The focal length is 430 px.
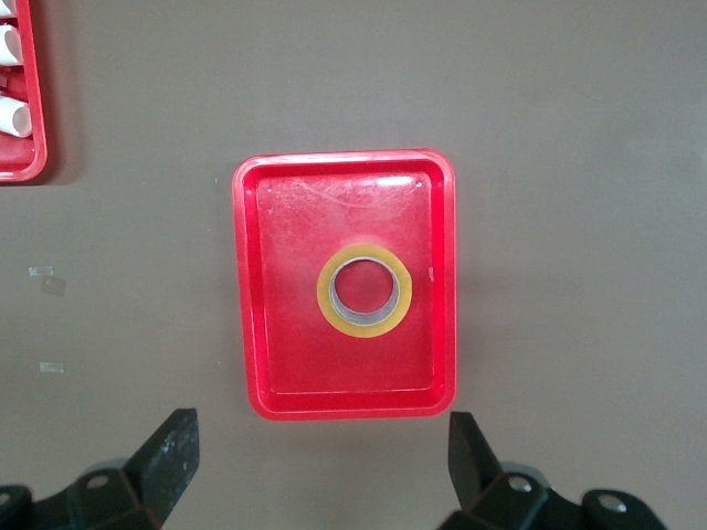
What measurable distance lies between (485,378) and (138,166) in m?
0.526

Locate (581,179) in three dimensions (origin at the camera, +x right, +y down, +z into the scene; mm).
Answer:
(282, -109, 531)

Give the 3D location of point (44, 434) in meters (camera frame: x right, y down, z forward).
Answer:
(-0.432, 0.233, 0.587)

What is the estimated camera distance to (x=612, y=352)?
0.560 m

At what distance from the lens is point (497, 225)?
0.540 meters

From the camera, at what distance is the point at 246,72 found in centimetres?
52.0

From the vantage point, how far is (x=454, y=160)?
20.87 inches

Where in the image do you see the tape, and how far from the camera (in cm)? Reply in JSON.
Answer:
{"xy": [366, 290], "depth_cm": 55.4}

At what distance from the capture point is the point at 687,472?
580 millimetres

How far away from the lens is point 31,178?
0.520 metres

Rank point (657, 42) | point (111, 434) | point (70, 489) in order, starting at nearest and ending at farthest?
1. point (70, 489)
2. point (657, 42)
3. point (111, 434)

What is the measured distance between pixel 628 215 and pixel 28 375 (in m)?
0.820

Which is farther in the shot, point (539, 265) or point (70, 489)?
point (539, 265)

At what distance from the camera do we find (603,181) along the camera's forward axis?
0.531 m

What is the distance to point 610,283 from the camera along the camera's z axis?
54.8 centimetres

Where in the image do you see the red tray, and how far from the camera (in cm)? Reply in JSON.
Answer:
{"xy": [343, 182], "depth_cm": 53.6}

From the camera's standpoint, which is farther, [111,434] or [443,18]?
[111,434]

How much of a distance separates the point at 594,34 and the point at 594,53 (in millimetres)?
21

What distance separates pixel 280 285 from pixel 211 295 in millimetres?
92
